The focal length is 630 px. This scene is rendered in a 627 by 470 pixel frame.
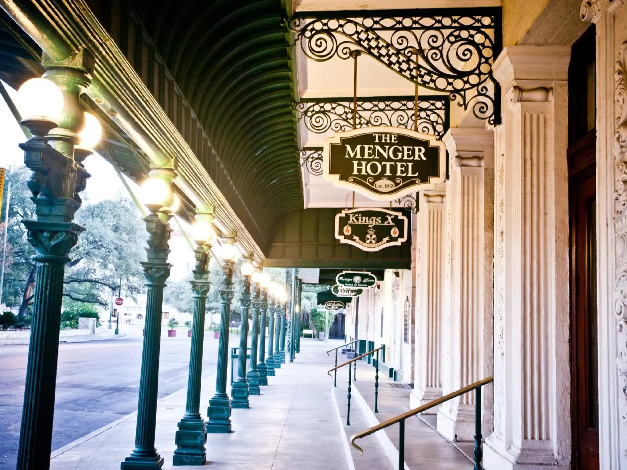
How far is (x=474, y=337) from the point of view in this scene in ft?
24.0

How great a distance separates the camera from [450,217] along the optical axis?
801 centimetres

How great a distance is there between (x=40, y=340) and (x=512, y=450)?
11.5 feet

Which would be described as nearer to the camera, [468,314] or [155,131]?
[155,131]

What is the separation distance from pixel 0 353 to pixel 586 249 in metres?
24.9

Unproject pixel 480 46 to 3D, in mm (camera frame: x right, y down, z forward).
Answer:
(1567, -1769, 5903)

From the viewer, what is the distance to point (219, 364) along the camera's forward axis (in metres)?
11.6

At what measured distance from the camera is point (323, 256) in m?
16.9

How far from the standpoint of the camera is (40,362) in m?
3.46

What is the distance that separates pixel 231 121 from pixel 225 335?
4.78 m

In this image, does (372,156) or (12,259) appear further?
(12,259)

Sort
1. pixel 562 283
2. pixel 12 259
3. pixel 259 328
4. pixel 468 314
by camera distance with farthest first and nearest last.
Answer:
pixel 12 259 > pixel 259 328 > pixel 468 314 > pixel 562 283

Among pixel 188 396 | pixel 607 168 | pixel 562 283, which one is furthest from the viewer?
pixel 188 396

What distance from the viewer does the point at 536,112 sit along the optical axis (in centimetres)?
503

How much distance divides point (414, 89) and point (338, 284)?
1525 cm

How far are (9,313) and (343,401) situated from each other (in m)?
29.8

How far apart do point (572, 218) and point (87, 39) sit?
376 cm

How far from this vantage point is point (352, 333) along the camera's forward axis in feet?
159

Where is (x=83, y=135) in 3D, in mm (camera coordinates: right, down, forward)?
(-1419, -613, 3845)

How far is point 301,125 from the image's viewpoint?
10475 millimetres

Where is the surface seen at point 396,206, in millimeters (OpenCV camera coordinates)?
(2119, -716, 15986)

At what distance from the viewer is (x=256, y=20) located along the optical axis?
19.2 ft

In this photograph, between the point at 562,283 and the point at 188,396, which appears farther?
the point at 188,396
